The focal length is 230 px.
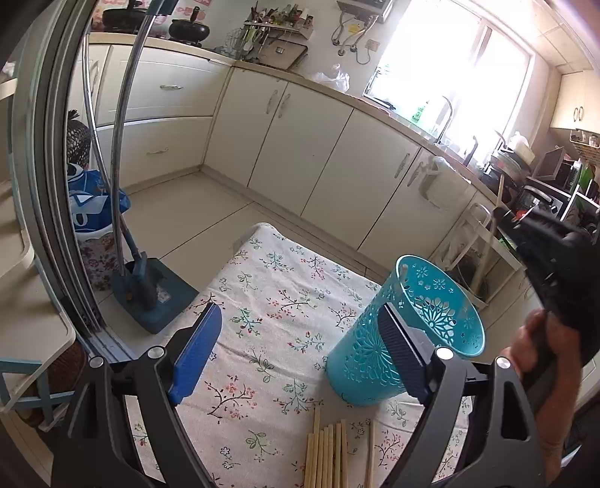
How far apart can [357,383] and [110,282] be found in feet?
2.504

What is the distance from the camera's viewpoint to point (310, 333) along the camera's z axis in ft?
0.974

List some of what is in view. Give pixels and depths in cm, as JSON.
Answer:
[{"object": "floral cloth", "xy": [263, 300], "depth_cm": 30.6}, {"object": "teal holder", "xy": [365, 351], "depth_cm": 20.1}]

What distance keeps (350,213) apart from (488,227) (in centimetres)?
74.2

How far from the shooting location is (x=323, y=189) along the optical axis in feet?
3.943

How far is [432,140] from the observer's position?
4.184ft

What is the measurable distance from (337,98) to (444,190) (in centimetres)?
66.7

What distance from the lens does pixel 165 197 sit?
108.1cm

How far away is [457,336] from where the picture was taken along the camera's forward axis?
20.3 cm

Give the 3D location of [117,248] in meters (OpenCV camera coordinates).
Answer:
(-0.414, 0.010, 0.409)

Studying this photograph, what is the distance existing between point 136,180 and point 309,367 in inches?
46.21

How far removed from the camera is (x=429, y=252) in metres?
1.121

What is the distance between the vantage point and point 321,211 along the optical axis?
1.264m

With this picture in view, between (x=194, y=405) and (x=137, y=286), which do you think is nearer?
(x=194, y=405)

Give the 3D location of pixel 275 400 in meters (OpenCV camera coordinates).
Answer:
(-0.024, 0.166, 0.204)

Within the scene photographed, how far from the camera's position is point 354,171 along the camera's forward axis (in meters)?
1.101

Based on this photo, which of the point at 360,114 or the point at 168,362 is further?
the point at 360,114

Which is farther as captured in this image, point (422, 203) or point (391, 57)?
point (391, 57)
